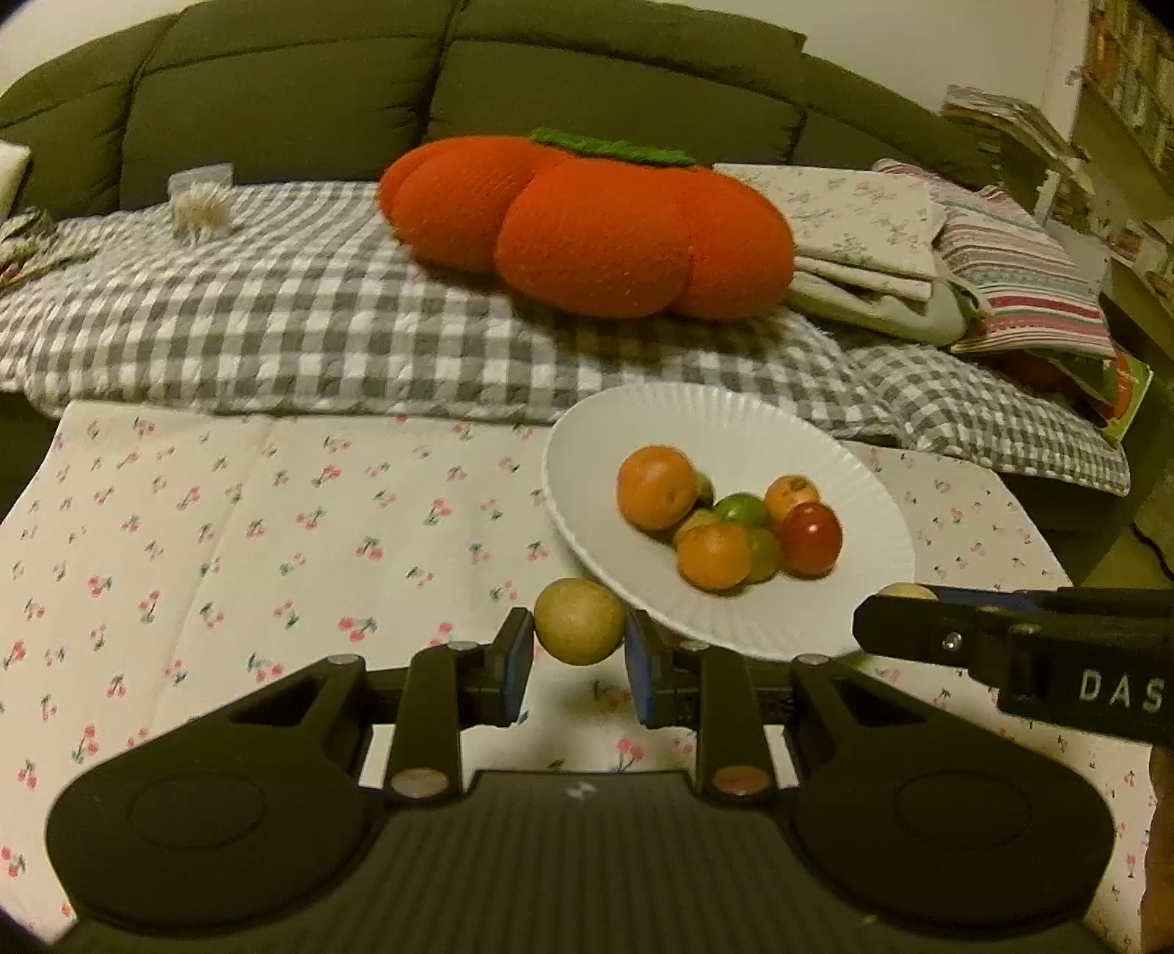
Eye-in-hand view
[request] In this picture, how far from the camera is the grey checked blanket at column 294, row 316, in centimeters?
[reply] About 32.0 cm.
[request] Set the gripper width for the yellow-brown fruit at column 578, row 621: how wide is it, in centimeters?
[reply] About 2.7 cm.
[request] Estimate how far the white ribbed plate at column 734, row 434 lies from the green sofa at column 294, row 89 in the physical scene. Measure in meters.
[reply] About 0.828 m.
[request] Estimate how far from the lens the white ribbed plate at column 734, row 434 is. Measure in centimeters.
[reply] About 34.8 cm.
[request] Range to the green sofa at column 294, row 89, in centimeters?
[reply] About 58.0 cm.
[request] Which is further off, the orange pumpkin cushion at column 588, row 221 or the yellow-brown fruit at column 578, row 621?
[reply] The orange pumpkin cushion.
